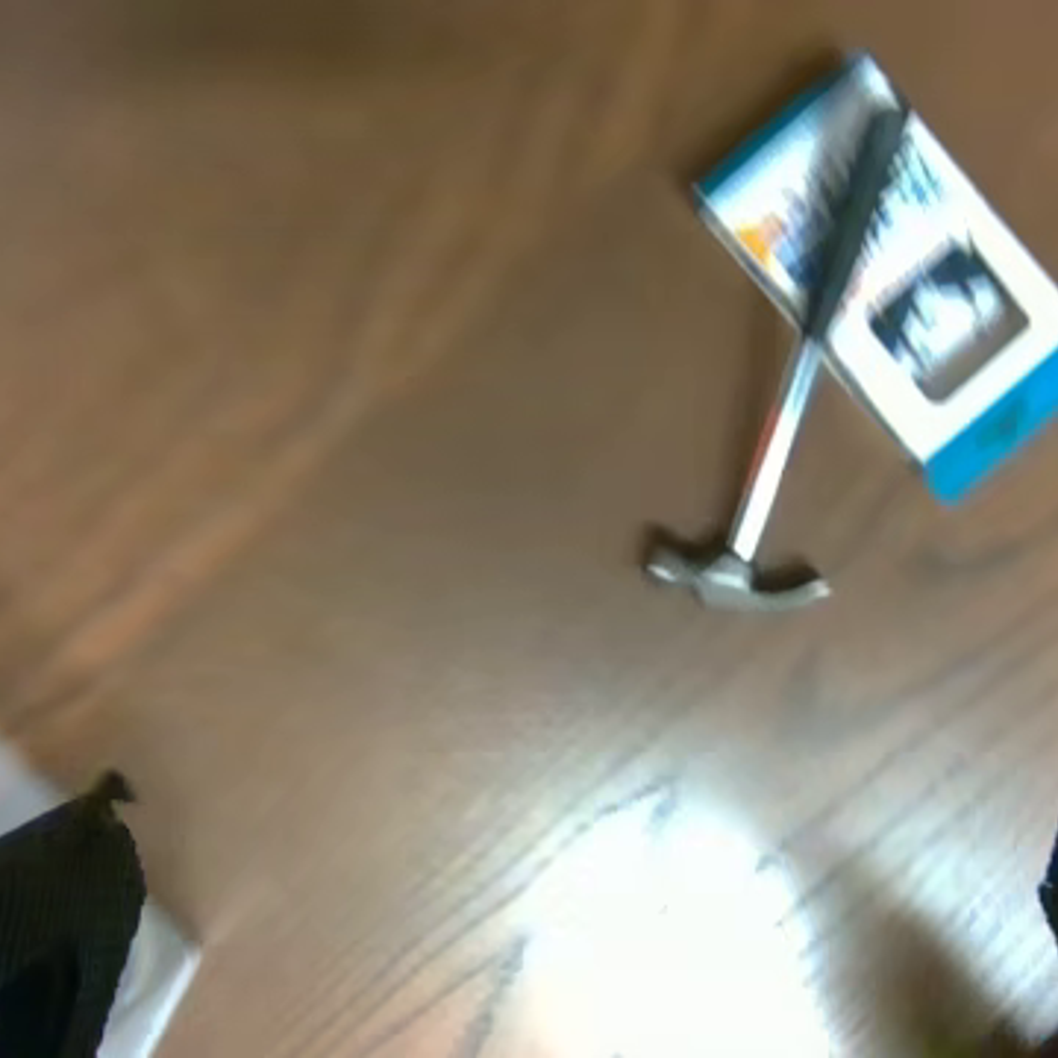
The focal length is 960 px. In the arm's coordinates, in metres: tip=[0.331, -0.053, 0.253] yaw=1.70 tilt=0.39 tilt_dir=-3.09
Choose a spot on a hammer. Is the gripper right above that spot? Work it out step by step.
Hammer: at (715, 571)
Going straight down, the gripper lands at: (566, 590)
Error right in the picture: about 0.055 m
Error up in the picture: about 0.008 m
Picture right, in the arm's axes = (cos(yaw), sin(yaw)) = (cos(1.70), sin(1.70)) = (-0.129, 0.992)
Picture up, in the arm's axes = (-sin(yaw), cos(yaw)) = (-0.992, -0.129)
Move = error right * picture right + error up * picture up = 0.055 * (-0.129, 0.992) + 0.008 * (-0.992, -0.129) = (-0.015, 0.054) m
Goal = tip + move = (0.331, -0.053) + (-0.015, 0.054) = (0.316, 0.001) m
Length of the move = sqrt((-0.015)^2 + 0.054^2) = 0.056 m
Lined up (within 0.02 m)? 0.056 >= 0.02, so no
